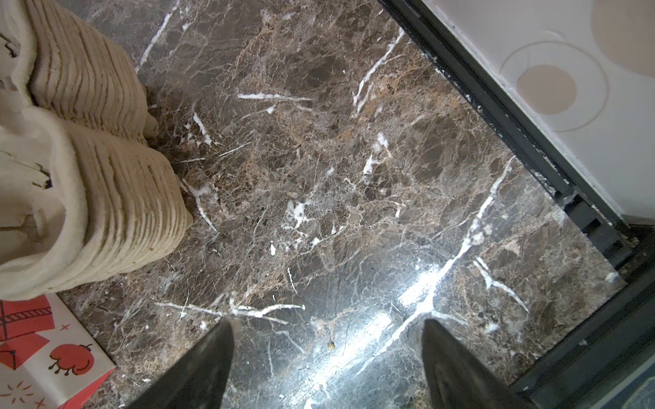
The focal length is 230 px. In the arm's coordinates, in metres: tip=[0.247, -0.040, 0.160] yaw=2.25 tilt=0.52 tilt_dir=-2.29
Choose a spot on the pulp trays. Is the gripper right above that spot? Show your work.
Pulp trays: at (106, 198)
Going straight down, the gripper lands at: (342, 260)
Gap right in the image ≈ -0.150 m
Gap up in the image ≈ 0.055 m
Image right, in the arm's axes = (cos(yaw), sin(yaw)) = (cos(2.25), sin(2.25)) = (-0.628, 0.778)
Image up, in the arm's axes = (-sin(yaw), cos(yaw)) = (-0.778, -0.628)
Move = gap right * image right + gap up * image up = -0.150 * (-0.628, 0.778) + 0.055 * (-0.778, -0.628) = (0.051, -0.151) m
New position = tip + move = (0.247, -0.040) + (0.051, -0.151) = (0.298, -0.191) m
Length of the move = sqrt(0.051^2 + (-0.151)^2) = 0.159 m
Lined up (within 0.02 m)? 0.159 >= 0.02, so no
